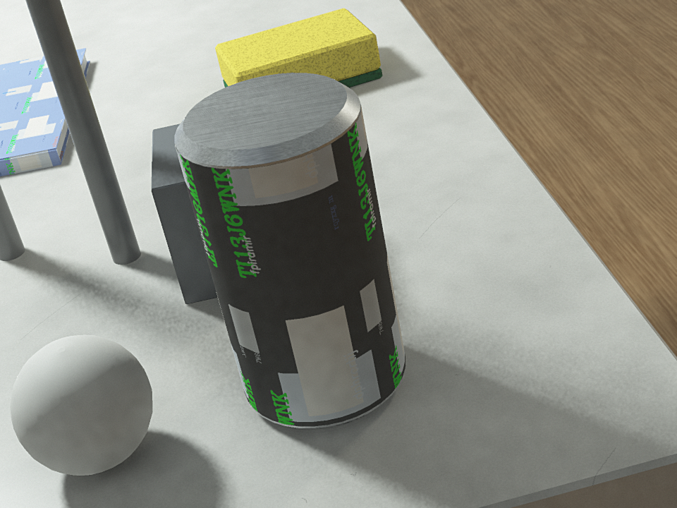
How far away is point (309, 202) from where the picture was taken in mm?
367

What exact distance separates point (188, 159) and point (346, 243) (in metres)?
0.061

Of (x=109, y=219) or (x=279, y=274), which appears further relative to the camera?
(x=109, y=219)

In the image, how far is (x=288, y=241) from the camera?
373 mm

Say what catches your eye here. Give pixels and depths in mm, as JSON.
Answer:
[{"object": "ball", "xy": [81, 405], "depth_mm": 392}, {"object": "sponge", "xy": [305, 51], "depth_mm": 666}]

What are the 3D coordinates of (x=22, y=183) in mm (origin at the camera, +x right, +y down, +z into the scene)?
(-186, -41, 648)

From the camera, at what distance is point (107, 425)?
0.396 metres

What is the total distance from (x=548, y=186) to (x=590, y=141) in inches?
6.89

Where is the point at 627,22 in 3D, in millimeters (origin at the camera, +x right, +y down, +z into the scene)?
(656, -523, 2502)

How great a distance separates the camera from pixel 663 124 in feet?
6.826

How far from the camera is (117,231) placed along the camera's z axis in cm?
54.1

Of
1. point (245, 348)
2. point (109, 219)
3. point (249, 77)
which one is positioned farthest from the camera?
point (249, 77)

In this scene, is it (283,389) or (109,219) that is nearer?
(283,389)

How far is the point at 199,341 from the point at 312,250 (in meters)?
0.127

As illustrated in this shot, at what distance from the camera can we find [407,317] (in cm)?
47.4

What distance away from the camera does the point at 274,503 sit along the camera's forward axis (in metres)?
0.394

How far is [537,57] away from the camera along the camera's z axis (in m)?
2.429

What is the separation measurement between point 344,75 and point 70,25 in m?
0.302
